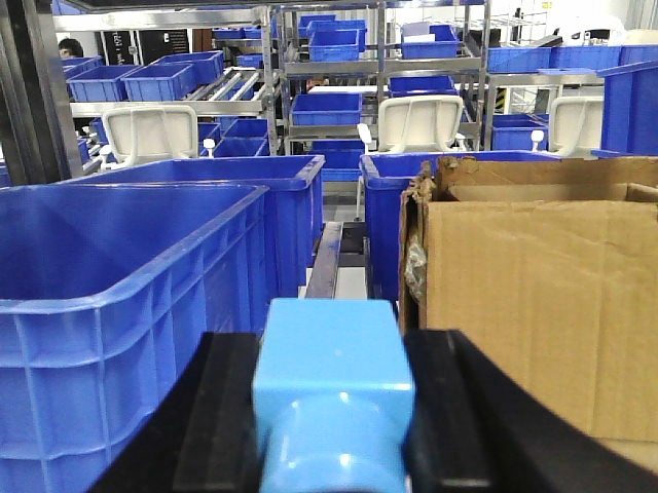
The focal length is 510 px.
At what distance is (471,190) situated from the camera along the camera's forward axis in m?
0.586

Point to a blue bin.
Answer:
(134,267)

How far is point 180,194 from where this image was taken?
62.1 centimetres

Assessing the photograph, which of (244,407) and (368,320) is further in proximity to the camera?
(368,320)

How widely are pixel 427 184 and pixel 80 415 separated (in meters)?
0.239

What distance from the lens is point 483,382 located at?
0.087 metres

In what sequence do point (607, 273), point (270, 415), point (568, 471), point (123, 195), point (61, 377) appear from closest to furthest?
point (568, 471), point (270, 415), point (61, 377), point (607, 273), point (123, 195)

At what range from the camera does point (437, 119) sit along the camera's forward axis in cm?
220.1

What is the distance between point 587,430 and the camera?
1.098 ft

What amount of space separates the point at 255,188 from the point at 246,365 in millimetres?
514

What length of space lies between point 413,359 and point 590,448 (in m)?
0.035

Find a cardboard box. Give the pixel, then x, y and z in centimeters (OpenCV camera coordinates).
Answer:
(534, 308), at (13.0, 5.0, 32.5)

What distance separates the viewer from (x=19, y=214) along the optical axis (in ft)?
2.007

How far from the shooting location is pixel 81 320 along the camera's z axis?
230mm

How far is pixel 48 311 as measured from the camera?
22.2 centimetres

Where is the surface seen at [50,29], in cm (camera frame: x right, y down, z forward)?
(-45.7, -33.0, 84.3)

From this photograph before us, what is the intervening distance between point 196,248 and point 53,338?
0.410 ft

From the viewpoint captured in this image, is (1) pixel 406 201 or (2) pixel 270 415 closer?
(2) pixel 270 415

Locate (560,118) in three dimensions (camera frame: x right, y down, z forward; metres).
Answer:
(0.931, -0.447, 2.060)
